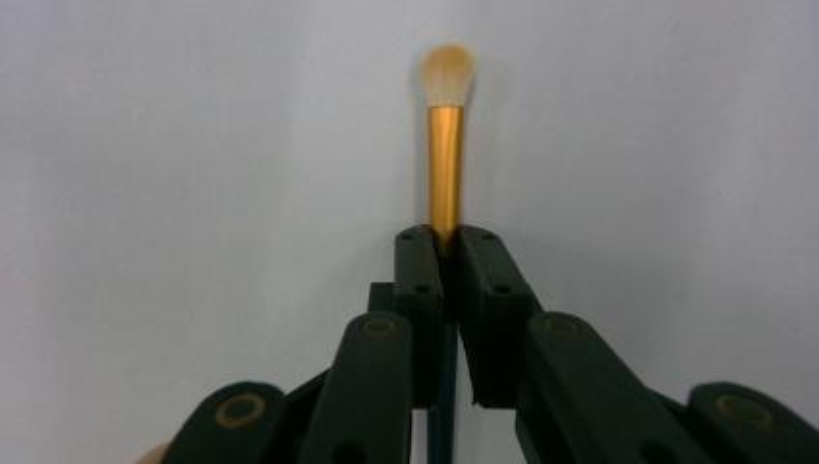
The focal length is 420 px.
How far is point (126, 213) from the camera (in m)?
0.107
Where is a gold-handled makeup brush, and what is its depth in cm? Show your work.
Position in the image: (447, 62)
Opposite edges: (448, 45), (448, 256)
Apparent span = 256 - 45 = 211 px
Actual span: about 5.0 cm
Depth = focal length * actual span / apparent span = 420 * 5.0 / 211 = 10.0 cm
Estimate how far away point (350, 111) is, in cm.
10.3
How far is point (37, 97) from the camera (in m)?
0.103
